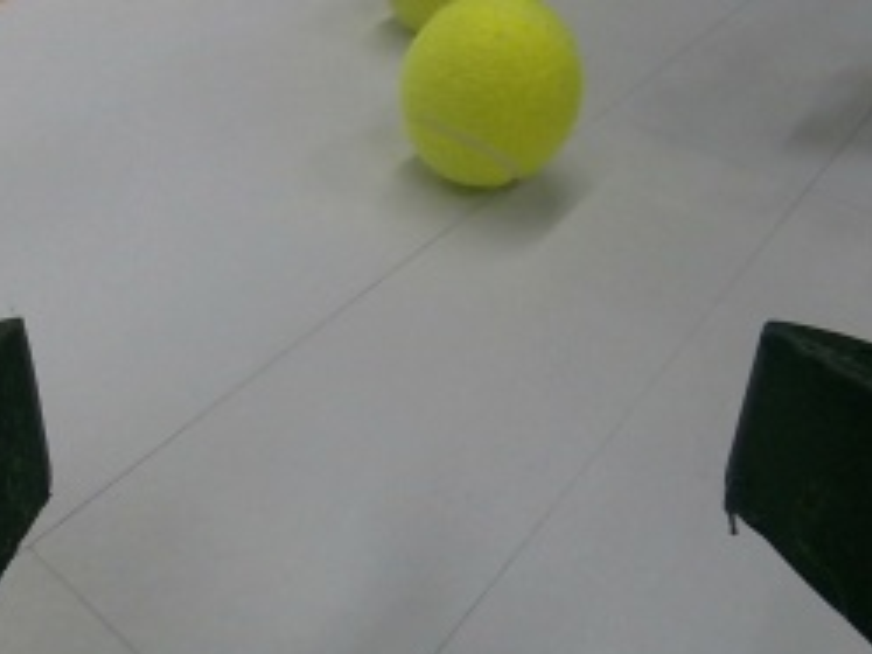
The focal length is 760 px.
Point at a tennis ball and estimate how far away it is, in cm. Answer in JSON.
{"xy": [492, 68], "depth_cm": 25.1}
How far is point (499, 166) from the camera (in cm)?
27.2
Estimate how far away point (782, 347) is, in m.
0.084
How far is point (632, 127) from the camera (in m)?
0.337
